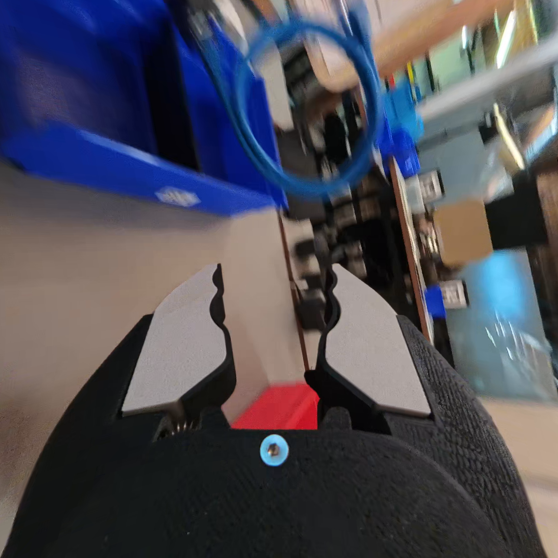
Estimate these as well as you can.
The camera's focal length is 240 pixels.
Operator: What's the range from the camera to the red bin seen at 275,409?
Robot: roughly 344 millimetres
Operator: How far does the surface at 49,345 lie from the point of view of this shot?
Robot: roughly 204 millimetres
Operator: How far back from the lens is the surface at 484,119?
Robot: roughly 1271 millimetres
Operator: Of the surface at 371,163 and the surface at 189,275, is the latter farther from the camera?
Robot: no
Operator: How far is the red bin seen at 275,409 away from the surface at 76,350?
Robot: roughly 249 millimetres
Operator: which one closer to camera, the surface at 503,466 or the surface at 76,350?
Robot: the surface at 503,466
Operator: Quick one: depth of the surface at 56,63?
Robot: roughly 243 millimetres
